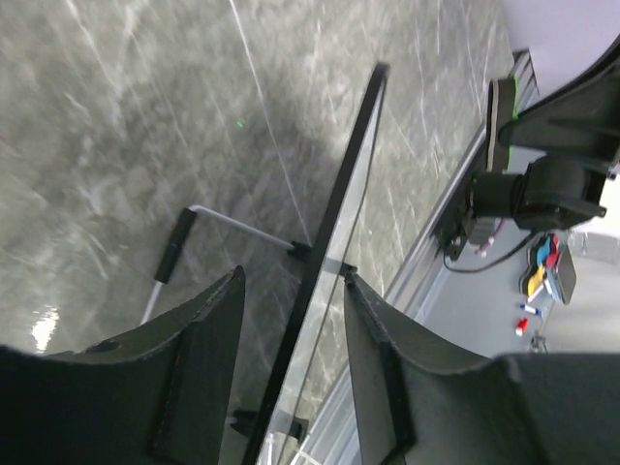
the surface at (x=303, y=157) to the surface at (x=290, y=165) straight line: 17 millimeters.
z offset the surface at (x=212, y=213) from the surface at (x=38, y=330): 63 millimeters.
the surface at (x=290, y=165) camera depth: 324 millimeters.
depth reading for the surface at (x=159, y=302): 262 millimeters.
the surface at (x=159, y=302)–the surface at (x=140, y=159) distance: 98 millimeters.
